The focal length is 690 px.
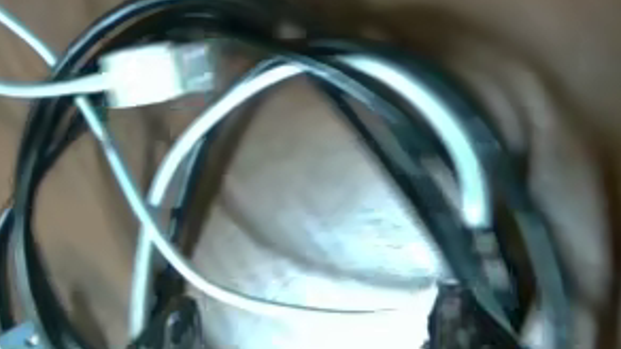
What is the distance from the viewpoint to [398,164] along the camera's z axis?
14.9 centimetres

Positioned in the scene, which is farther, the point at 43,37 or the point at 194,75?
the point at 43,37

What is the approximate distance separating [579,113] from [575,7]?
0.02 metres

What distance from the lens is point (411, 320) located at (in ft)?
0.52

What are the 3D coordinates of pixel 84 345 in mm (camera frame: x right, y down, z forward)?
(-68, 51, 212)

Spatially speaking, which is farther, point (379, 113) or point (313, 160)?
point (313, 160)

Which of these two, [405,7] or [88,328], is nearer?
[405,7]

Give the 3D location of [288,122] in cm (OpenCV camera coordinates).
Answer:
(-0.5, -1.3, 16.9)

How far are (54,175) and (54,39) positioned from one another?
0.04 metres

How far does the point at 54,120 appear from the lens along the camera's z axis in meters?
0.19

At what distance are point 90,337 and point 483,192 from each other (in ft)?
0.44

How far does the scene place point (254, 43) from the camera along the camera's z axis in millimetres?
161

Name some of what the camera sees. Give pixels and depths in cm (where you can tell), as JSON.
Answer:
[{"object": "white plug", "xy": [158, 69], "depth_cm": 17.0}, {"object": "black cable", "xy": [20, 222]}]

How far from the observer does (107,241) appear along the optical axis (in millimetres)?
205

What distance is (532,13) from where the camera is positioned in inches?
5.40

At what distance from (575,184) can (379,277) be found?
49 millimetres

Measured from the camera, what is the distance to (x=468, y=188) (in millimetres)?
140

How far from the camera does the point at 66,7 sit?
0.668 ft
